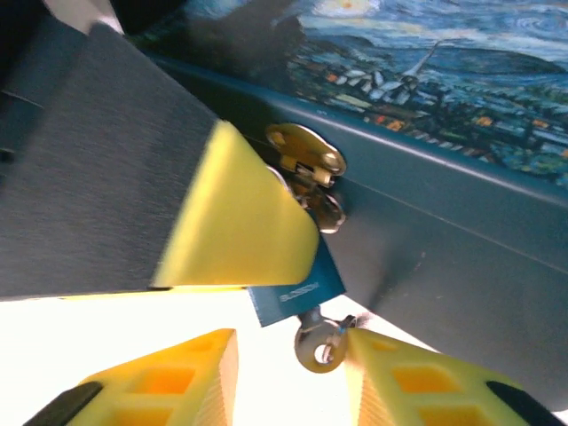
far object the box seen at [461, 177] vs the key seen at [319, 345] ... The key.
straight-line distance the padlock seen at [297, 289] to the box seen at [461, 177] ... 45 millimetres.
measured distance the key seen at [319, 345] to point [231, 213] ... 46 millimetres.
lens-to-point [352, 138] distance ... 76 millimetres.
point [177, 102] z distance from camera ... 66 millimetres.
